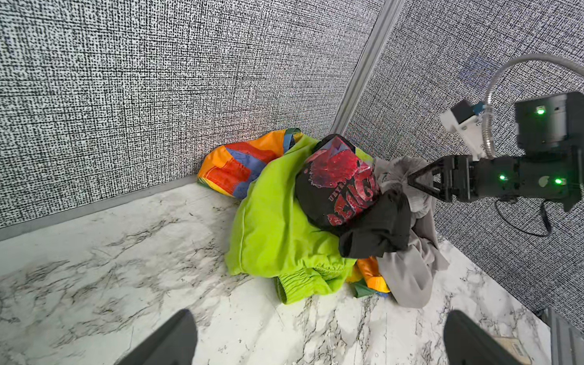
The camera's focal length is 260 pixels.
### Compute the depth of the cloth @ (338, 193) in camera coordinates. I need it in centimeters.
40.6 cm

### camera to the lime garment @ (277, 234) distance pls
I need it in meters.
0.419 m

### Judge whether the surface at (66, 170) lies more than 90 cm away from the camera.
No

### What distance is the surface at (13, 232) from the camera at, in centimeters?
38.8 cm

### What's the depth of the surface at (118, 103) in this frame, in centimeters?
40.9 cm

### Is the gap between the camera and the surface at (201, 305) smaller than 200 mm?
No

